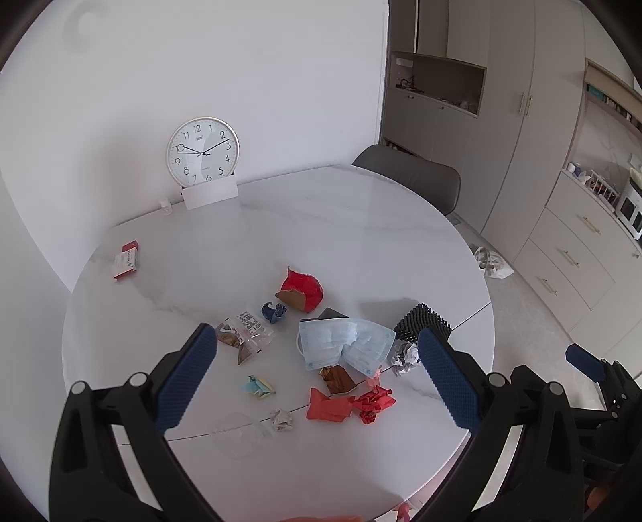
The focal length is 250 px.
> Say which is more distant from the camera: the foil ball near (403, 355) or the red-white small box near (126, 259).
the red-white small box
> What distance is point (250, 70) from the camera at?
~60.0 cm
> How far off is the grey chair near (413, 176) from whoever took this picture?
~89.4 cm
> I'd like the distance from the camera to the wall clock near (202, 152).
~70.1 cm
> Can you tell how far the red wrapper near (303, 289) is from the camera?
~49.0 cm
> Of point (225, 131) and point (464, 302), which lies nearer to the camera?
point (464, 302)
